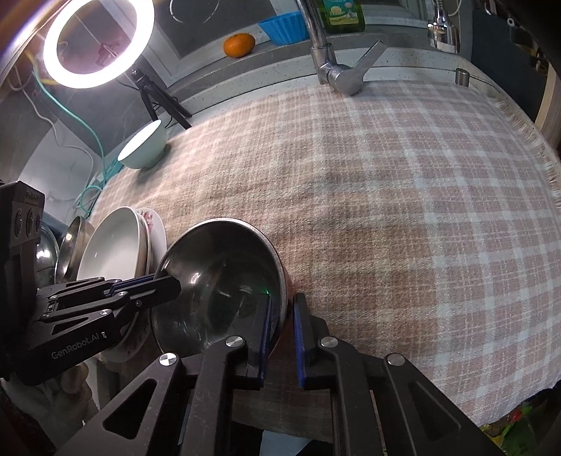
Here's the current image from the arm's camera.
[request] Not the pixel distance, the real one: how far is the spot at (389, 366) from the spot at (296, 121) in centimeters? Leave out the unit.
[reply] 27.5
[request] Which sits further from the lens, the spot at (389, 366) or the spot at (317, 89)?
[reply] spot at (317, 89)
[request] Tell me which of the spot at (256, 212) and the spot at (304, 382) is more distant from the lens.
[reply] spot at (256, 212)
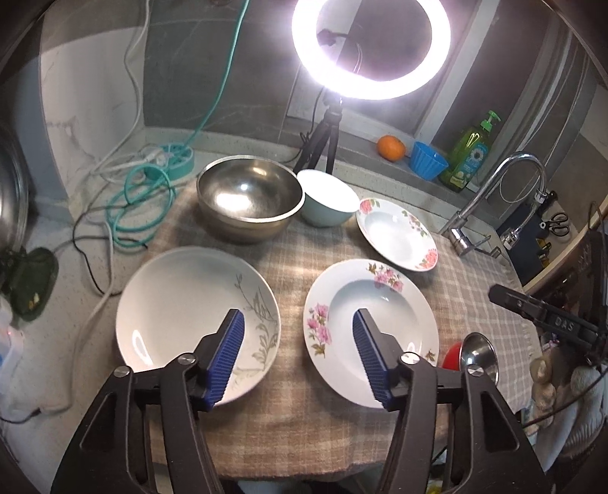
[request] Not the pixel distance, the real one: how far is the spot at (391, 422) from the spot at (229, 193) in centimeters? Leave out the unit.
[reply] 38.2
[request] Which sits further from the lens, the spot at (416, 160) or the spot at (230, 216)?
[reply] spot at (416, 160)
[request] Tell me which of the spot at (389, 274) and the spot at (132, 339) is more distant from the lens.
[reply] spot at (389, 274)
